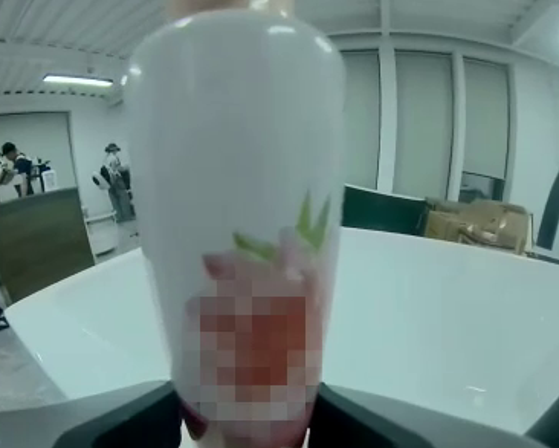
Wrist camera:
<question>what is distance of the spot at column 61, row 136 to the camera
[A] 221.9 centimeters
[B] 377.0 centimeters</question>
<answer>[B] 377.0 centimeters</answer>
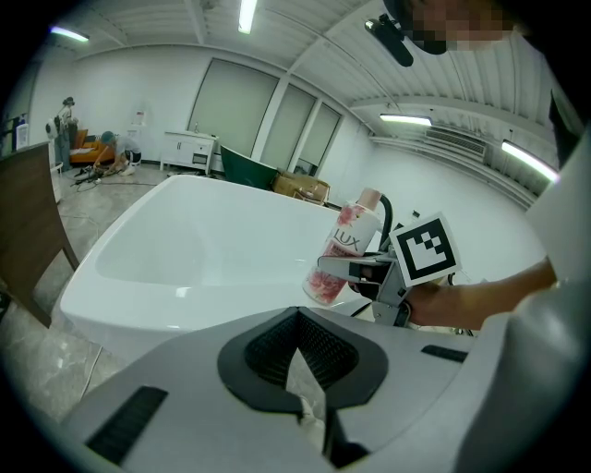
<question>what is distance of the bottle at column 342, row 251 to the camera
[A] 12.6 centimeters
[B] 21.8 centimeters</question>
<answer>[B] 21.8 centimeters</answer>
